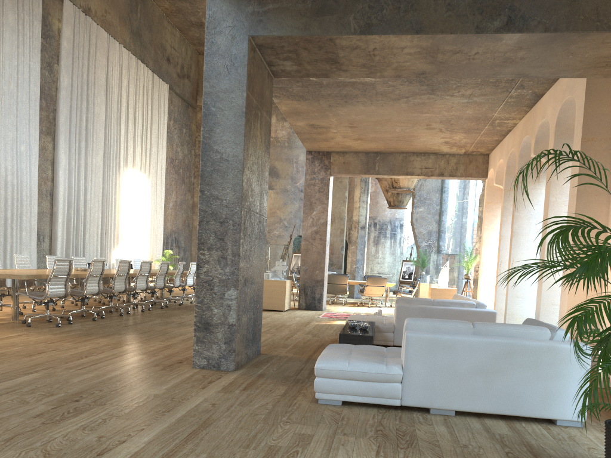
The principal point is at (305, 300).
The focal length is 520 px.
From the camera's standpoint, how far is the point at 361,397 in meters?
4.12

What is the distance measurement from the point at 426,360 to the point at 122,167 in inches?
715

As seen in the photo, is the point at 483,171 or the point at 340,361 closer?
the point at 340,361

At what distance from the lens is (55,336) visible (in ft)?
22.4

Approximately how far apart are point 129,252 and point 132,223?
1.17 metres

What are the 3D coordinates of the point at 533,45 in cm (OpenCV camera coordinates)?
(213, -238, 491)

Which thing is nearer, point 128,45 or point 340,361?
point 340,361

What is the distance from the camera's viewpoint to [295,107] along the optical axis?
30.1 ft

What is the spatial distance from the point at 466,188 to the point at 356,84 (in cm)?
2126

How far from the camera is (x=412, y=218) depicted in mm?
18984

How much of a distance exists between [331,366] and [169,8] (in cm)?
2275

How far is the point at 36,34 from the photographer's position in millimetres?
14443

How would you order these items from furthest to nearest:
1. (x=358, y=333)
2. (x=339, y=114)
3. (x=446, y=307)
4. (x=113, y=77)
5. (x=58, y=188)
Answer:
(x=113, y=77) > (x=58, y=188) > (x=339, y=114) > (x=446, y=307) > (x=358, y=333)

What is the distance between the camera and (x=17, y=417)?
3.45 metres

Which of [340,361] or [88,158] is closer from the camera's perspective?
[340,361]

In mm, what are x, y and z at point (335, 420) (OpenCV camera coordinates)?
(215, 863, 3742)

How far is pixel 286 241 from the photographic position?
26691mm

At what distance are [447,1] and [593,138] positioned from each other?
2.73 m

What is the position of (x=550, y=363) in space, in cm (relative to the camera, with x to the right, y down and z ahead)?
(182, 47, 389)

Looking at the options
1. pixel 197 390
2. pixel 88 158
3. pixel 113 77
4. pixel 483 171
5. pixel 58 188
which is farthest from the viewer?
pixel 113 77

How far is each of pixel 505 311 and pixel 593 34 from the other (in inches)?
224

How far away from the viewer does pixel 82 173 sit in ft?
55.4

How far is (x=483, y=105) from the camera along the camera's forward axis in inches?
337
